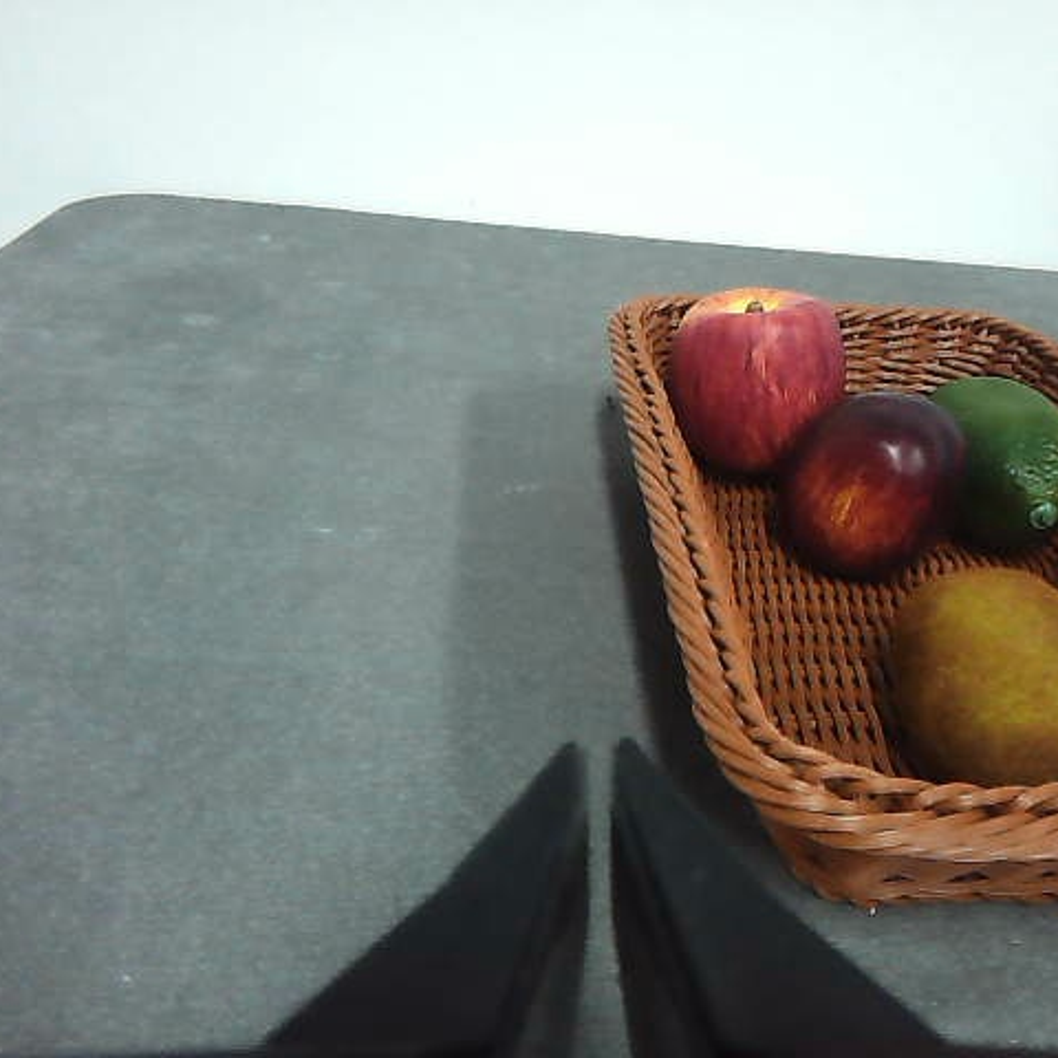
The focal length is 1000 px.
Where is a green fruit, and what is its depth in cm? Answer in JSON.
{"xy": [1028, 461], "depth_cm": 34.7}
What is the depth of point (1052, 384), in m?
0.409
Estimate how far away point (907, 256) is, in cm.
73.8
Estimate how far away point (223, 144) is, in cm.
65.7
